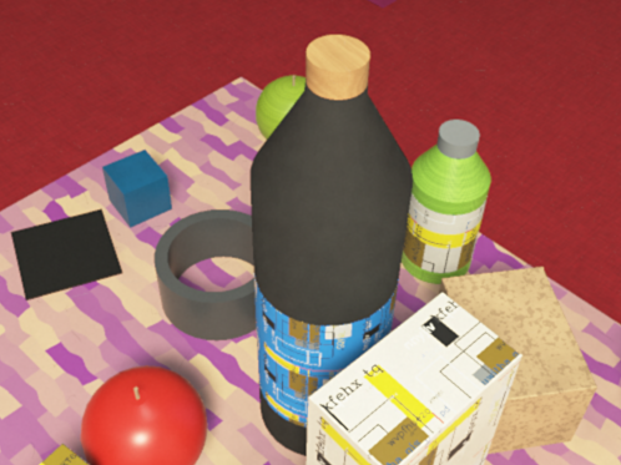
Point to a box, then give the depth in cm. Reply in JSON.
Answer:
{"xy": [409, 417], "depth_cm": 42.5}

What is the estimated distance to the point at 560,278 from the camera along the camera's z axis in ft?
4.915

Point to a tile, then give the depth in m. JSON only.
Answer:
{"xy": [65, 253], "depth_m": 0.710}

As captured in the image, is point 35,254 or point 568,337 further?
point 35,254

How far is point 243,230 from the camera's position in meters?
0.682

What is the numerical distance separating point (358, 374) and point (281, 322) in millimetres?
67

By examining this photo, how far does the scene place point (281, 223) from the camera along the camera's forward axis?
42.6 cm

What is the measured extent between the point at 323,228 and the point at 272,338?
0.116 metres

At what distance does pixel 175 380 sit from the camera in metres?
0.552

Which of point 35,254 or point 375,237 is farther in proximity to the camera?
point 35,254

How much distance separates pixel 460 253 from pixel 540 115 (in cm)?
123.5

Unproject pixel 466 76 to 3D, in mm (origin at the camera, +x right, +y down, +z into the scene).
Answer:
(361, -360, 1903)

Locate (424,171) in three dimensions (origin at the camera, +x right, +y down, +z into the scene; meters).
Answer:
(0.087, -0.047, 0.633)

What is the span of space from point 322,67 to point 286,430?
288 millimetres

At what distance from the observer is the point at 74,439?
597 mm

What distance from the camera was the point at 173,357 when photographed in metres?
0.645

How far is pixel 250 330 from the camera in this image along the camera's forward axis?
0.659 meters

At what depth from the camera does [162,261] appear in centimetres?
64.6

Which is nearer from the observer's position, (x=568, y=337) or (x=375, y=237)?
(x=375, y=237)

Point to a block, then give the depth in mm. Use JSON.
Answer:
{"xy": [137, 187], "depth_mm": 710}
